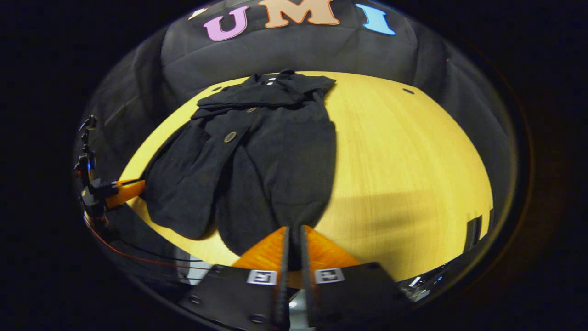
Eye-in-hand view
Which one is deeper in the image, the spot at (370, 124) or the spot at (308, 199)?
spot at (370, 124)
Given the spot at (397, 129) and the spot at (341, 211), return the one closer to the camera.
spot at (341, 211)
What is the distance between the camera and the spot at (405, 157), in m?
0.186
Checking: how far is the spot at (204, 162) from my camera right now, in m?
0.203
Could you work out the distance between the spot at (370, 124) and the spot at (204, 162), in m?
0.303
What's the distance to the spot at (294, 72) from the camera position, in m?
0.364
